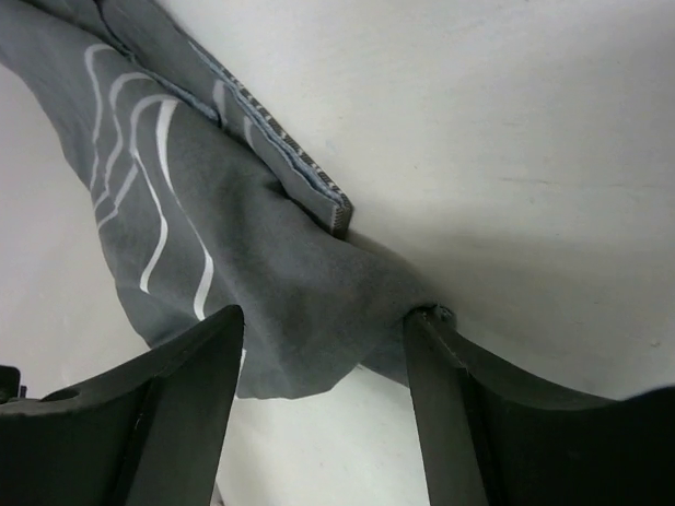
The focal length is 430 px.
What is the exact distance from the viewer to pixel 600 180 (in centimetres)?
8.5

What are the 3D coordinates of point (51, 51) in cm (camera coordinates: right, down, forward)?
(-16.6, -11.7, 24.9)

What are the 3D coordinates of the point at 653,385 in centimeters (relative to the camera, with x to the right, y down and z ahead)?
(6.7, 2.8, 9.1)

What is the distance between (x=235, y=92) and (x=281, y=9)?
0.044m

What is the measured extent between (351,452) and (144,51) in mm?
237

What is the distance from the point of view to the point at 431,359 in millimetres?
104

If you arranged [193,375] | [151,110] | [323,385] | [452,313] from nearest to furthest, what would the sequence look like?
[193,375] → [452,313] → [323,385] → [151,110]

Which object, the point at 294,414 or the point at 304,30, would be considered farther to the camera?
the point at 294,414

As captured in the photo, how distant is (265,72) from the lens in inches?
6.58

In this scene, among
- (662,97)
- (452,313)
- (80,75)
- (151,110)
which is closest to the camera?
(662,97)

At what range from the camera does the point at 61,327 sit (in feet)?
1.638

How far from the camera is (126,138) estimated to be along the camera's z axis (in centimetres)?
23.1

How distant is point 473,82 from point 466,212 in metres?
0.032

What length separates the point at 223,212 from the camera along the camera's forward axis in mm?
172

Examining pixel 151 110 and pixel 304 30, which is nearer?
pixel 304 30

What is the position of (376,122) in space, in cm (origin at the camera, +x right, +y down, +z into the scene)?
(1.2, -3.9, 12.9)

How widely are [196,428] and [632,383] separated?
0.322 feet

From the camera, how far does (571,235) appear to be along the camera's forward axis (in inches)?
3.68

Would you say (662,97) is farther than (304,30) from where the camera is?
No

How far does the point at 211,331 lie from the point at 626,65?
4.19 inches

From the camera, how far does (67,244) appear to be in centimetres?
48.6

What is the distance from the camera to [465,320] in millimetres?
127

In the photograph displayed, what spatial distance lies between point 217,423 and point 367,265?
64 millimetres
